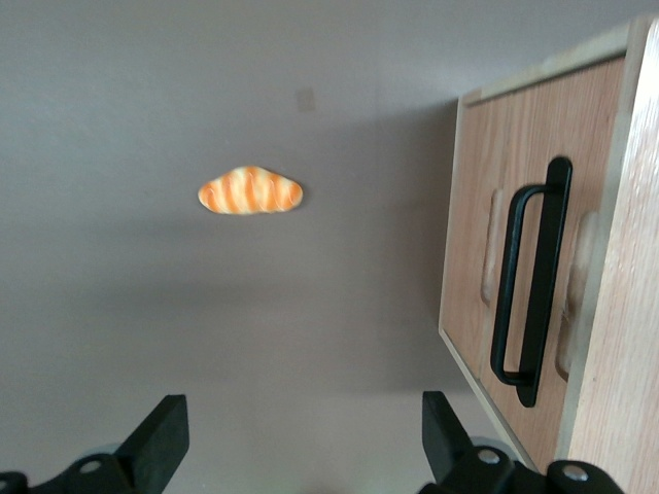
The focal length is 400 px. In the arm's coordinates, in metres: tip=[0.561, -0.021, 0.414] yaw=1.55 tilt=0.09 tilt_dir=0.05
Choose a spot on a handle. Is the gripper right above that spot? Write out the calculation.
Handle: pixel (525, 380)
Spot straight below the gripper: (320, 216)
Offset right in the image ≈ 0.174 m
Offset up in the image ≈ -0.095 m
Image right, in the arm's axes = (cos(yaw), sin(yaw)) = (cos(1.55), sin(1.55)) = (0.021, 1.000)
Image up, in the arm's axes = (-sin(yaw), cos(yaw)) = (-1.000, 0.021)
Move = offset right × image right + offset up × image up = 0.174 × (0.021, 1.000) + (-0.095) × (-1.000, 0.021) = (0.099, 0.172) m
Goal = tip + move = (0.561, -0.021) + (0.099, 0.172) = (0.660, 0.151) m
Length of the move = √(0.099² + 0.172²) = 0.198 m
Lined up (within 0.02 m)? 0.198 ≥ 0.02, so no
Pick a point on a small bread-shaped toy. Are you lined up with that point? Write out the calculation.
Small bread-shaped toy: pixel (250, 189)
Spot straight below the gripper: (320, 216)
Offset right in the image ≈ -0.089 m
Offset up in the image ≈ 0.042 m
Image right, in the arm's axes = (cos(yaw), sin(yaw)) = (cos(1.55), sin(1.55)) = (0.021, 1.000)
Image up, in the arm's axes = (-sin(yaw), cos(yaw)) = (-1.000, 0.021)
Move = offset right × image right + offset up × image up = -0.089 × (0.021, 1.000) + 0.042 × (-1.000, 0.021) = (-0.044, -0.088) m
Goal = tip + move = (0.561, -0.021) + (-0.044, -0.088) = (0.517, -0.109) m
Length of the move = √((-0.044)² + (-0.088)²) = 0.098 m
Lined up (within 0.02 m)? 0.098 ≥ 0.02, so no
